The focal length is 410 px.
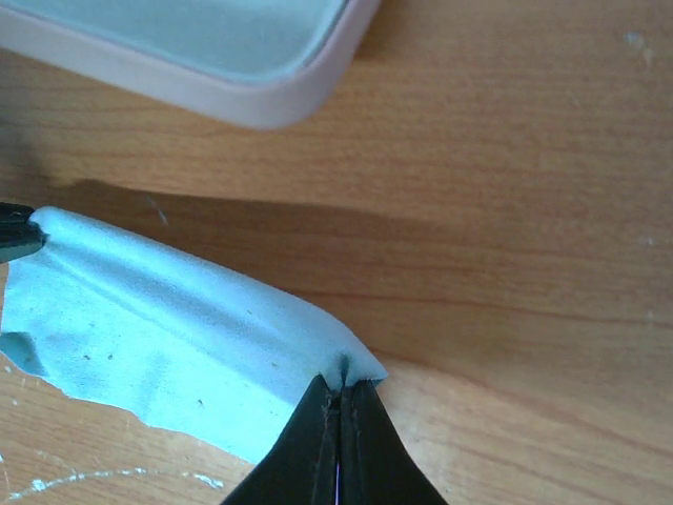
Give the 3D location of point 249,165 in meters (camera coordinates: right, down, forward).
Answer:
(-0.025, -0.025, 0.121)

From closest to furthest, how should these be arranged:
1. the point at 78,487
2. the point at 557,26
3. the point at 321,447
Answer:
the point at 321,447, the point at 557,26, the point at 78,487

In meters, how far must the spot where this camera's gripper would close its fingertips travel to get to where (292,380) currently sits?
0.02

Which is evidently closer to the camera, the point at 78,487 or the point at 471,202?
the point at 471,202

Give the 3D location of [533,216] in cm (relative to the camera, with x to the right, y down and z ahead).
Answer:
(5.0, -0.9, 10.5)

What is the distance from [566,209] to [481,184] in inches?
0.86

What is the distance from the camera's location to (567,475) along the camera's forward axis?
0.11 metres

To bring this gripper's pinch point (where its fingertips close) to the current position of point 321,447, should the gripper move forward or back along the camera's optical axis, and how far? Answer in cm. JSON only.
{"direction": "back", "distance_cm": 3.3}

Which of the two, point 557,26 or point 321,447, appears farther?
point 557,26

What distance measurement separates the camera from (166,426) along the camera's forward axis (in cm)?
13.5

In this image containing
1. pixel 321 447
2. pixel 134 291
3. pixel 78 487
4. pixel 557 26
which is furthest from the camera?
pixel 78 487

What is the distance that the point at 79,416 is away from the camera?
0.14 metres

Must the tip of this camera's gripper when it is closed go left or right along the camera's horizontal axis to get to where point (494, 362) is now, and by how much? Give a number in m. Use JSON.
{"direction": "right", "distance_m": 0.041}

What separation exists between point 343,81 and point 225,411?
0.341 feet

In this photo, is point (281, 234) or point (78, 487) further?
point (78, 487)

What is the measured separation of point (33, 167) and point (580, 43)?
169 mm

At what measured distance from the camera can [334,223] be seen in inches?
4.60

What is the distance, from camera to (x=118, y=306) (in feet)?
0.43

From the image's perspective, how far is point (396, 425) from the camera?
0.12 metres

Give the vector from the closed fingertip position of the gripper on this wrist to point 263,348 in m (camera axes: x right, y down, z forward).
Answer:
(-0.021, -0.006, 0.018)

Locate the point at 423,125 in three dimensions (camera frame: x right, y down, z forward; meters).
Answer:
(0.023, -0.033, 0.109)

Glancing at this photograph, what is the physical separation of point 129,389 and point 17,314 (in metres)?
0.05

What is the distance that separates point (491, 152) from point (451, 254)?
0.03m

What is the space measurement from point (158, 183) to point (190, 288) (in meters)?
0.04

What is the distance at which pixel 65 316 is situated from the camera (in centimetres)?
14.0

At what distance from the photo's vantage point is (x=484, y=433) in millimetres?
113

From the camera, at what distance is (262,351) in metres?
0.11
